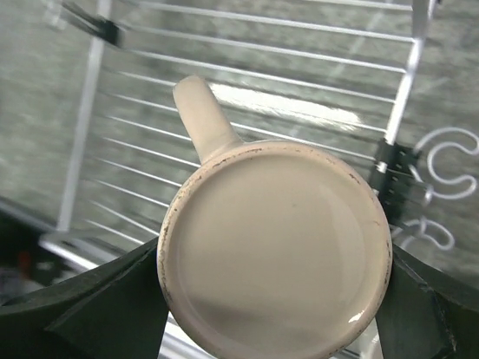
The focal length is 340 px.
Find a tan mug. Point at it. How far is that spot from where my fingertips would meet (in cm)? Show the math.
Where the fingertips would meet: at (272, 242), depth ≈ 14.9 cm
Tan mug: at (274, 242), depth ≈ 10.5 cm
Forward = object depth - fingertip depth = 10.5 - 14.9 = -4.4 cm
Right of the fingertips ≈ 0.2 cm
Down from the fingertips ≈ -0.5 cm
Straight-line distance = √(forward² + right² + down²) = √((-4.4)² + 0.2² + (-0.5)²) = 4.4 cm
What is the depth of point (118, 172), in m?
0.42
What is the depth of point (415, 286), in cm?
9.2
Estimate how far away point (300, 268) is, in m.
0.11
